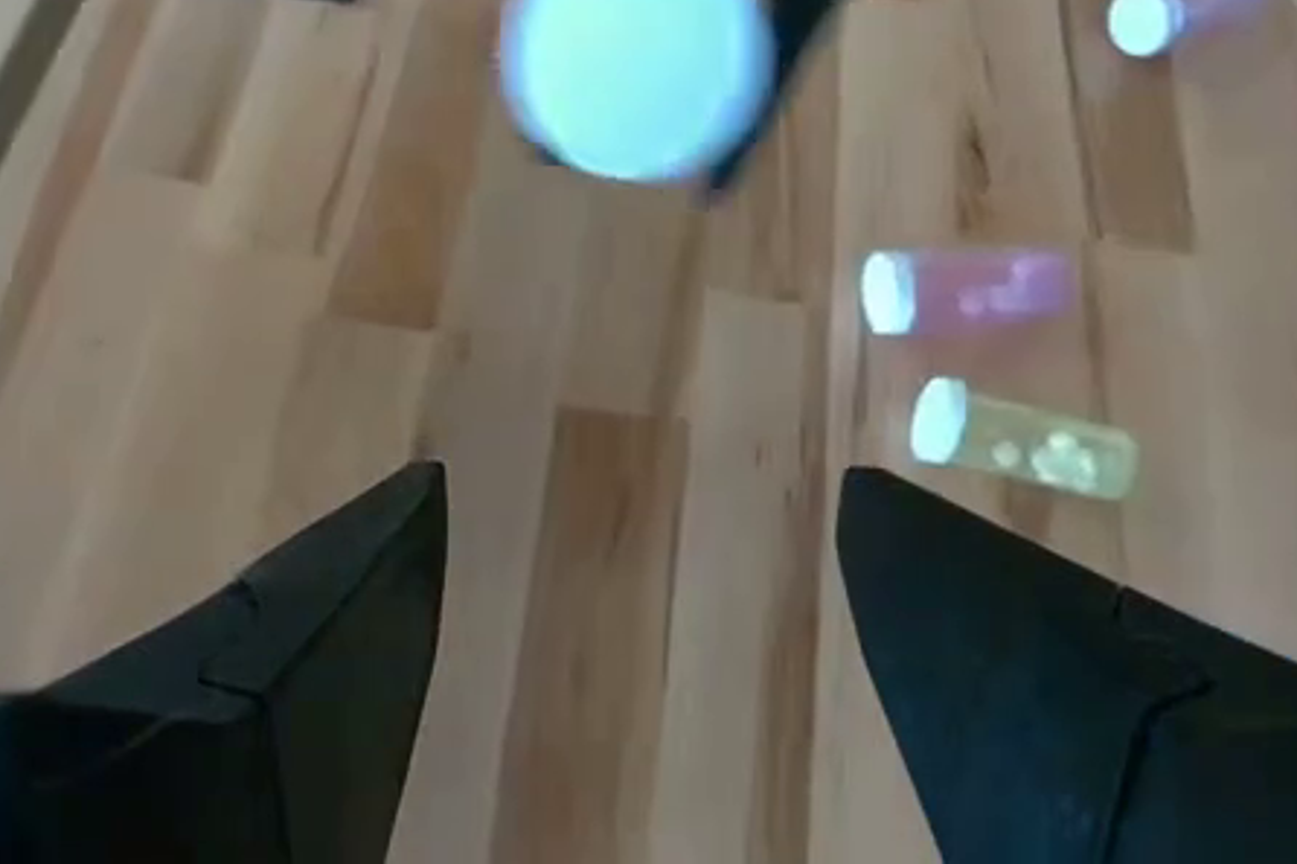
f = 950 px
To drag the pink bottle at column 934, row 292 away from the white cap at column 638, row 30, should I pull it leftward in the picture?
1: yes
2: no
2
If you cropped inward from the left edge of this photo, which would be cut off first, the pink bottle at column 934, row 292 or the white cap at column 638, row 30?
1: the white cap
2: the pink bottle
1
